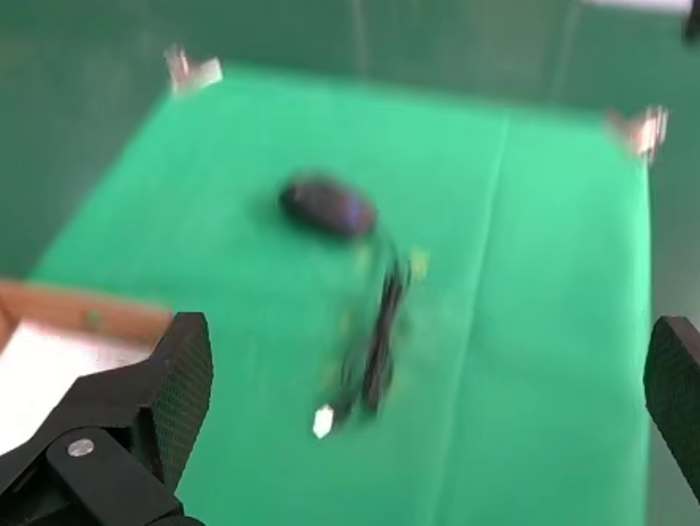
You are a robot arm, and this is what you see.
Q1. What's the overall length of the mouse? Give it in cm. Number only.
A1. 9.0

